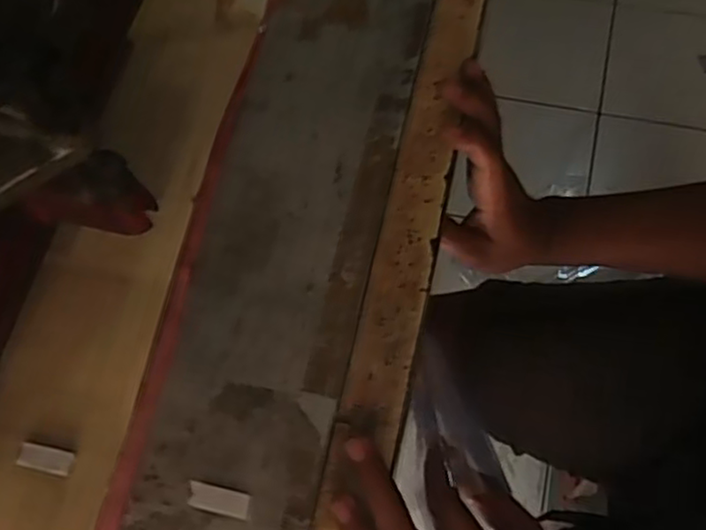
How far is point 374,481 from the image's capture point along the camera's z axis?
0.354 m

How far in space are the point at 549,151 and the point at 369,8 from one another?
42.44 inches

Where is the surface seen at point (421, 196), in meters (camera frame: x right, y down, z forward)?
(0.042, -0.042, 0.423)

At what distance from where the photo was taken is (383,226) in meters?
0.416

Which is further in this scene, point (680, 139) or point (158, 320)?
point (680, 139)

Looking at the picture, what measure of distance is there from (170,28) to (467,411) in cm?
42.0

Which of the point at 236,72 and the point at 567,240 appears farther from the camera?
the point at 567,240

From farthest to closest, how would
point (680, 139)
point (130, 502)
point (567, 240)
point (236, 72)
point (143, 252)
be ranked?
point (680, 139) > point (567, 240) > point (236, 72) > point (143, 252) > point (130, 502)

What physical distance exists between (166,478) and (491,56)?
1.433 m

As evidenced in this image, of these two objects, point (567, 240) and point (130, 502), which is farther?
point (567, 240)

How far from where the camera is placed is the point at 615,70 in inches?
62.11

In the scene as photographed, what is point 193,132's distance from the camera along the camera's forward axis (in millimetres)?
437

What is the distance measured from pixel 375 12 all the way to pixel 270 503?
327 millimetres

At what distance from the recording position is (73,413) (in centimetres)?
38.3

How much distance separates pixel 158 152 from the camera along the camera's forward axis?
42.6 cm

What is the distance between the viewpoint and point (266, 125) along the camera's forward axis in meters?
0.445

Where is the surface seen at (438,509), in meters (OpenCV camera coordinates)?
(0.046, 0.130, 0.367)

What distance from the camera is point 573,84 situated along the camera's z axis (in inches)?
62.31

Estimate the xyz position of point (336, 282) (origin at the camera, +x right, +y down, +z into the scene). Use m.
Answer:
(-0.010, 0.010, 0.401)

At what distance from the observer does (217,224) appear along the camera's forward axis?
418mm

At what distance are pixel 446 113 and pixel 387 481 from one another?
0.759ft

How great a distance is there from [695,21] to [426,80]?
137.8 cm

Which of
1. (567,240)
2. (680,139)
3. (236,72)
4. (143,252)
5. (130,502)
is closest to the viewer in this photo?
(130,502)
